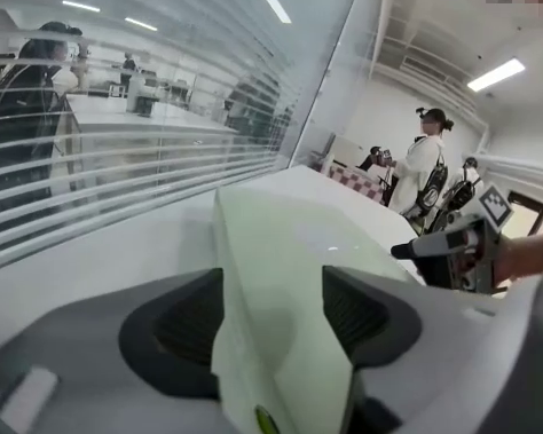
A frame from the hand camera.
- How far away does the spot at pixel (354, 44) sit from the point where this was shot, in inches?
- 24.0 in
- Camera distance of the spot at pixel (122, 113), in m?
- 0.128 m
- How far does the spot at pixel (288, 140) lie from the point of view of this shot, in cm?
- 56.9 cm
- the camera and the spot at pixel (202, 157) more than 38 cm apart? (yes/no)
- no
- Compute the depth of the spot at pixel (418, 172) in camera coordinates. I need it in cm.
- 100.7 cm
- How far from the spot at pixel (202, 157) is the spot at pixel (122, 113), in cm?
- 15.4 cm
